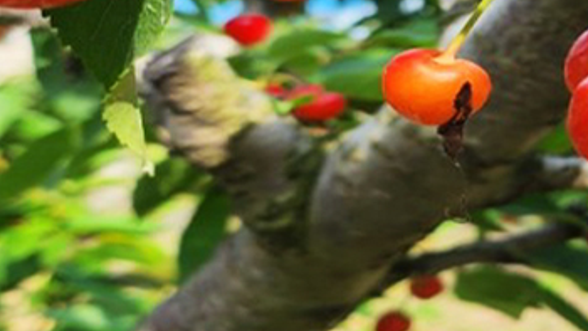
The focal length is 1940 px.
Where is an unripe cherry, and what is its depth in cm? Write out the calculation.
Position in the image: (432, 86)
Endpoints: (383, 84), (489, 88)
Span in pixels = sqrt((489 - 383)^2 + (88 - 84)^2) = 106 px
Actual span ≈ 1.5 cm
Depth = focal length * actual span / span in pixels = 1940 * 1.5 / 106 = 27.5 cm
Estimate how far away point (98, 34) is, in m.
0.263
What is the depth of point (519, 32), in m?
0.407
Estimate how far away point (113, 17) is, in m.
0.263
